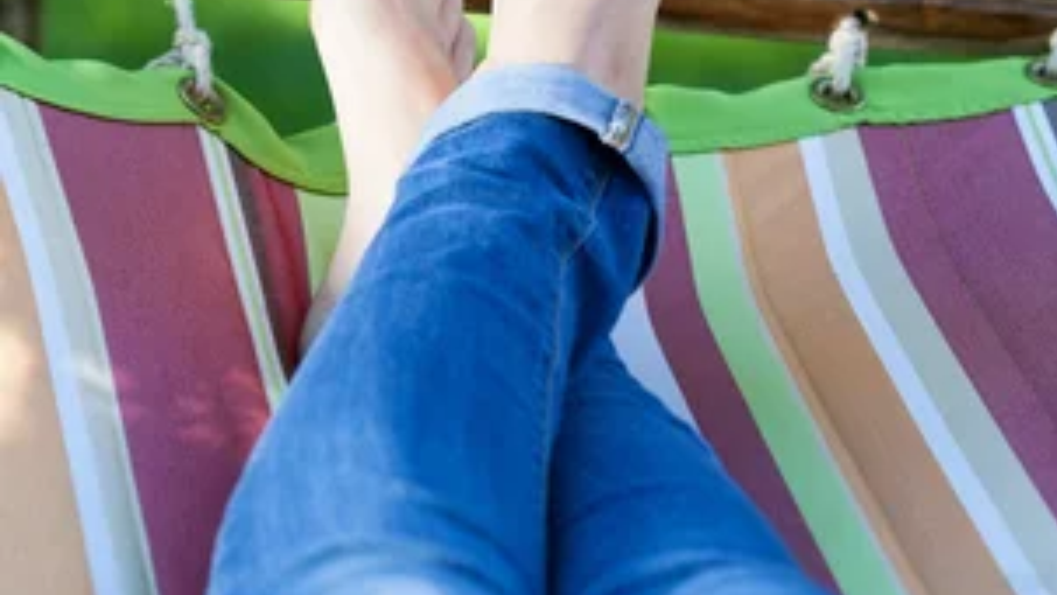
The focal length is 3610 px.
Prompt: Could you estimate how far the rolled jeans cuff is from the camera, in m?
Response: 1.81

